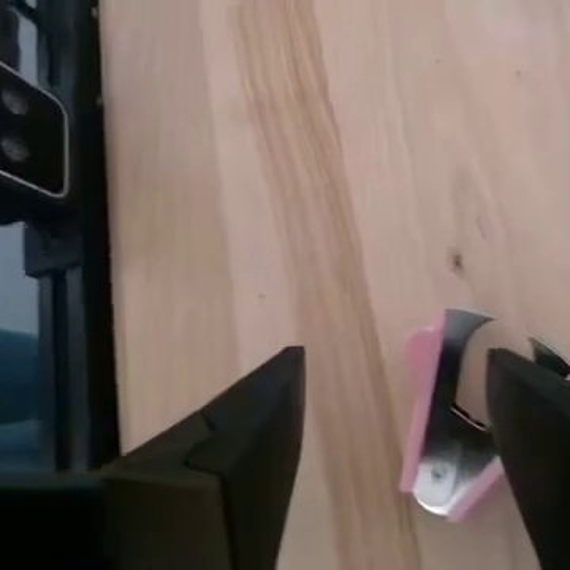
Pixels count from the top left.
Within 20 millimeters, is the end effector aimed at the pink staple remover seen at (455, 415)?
no
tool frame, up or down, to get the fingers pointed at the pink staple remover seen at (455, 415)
down
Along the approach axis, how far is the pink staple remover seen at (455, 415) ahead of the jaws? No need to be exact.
1 inch
